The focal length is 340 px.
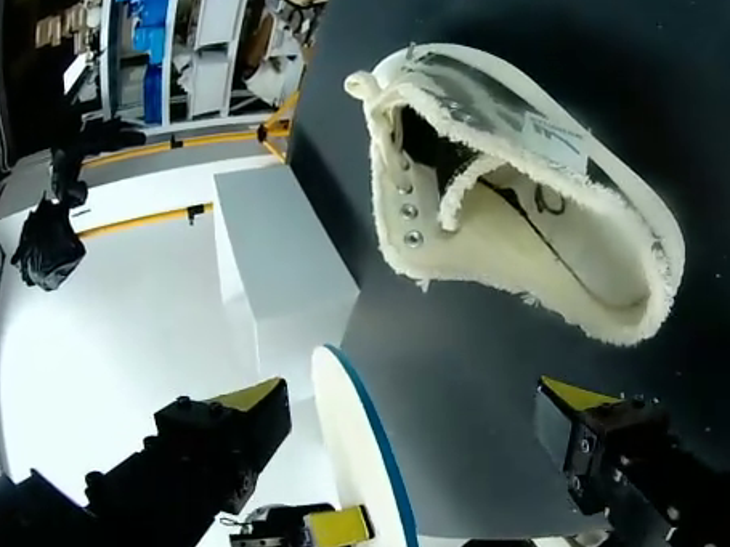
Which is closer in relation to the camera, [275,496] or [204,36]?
[275,496]

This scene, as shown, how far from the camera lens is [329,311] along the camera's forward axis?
0.441 m

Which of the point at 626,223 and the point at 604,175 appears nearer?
the point at 626,223

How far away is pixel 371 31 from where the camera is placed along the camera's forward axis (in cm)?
30.0

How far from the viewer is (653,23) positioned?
9.0 centimetres

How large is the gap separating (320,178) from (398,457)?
0.435 meters

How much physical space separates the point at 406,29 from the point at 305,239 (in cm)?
30.5

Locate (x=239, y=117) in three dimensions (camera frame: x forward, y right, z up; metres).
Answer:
(2.045, -0.892, 1.046)

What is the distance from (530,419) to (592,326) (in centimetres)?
14.1

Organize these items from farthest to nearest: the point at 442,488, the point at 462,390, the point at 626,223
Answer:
the point at 442,488, the point at 462,390, the point at 626,223

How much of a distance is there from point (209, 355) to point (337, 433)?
1.537 meters

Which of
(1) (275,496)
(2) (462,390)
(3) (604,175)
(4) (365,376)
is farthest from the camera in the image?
(1) (275,496)

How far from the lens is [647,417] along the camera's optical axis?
56mm

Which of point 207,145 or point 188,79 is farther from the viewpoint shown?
point 207,145

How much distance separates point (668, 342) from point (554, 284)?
0.271ft

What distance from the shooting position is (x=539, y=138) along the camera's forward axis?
0.126m

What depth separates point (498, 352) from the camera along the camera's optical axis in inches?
9.96

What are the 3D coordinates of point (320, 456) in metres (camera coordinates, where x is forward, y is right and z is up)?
(1.355, -0.225, -0.814)

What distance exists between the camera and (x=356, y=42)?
0.328 meters

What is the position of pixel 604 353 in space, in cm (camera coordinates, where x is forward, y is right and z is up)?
(17.1, 14.9, -5.3)

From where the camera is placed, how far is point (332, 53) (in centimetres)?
37.7

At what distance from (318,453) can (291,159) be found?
1.280 meters

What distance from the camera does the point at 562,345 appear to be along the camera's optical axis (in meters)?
0.199
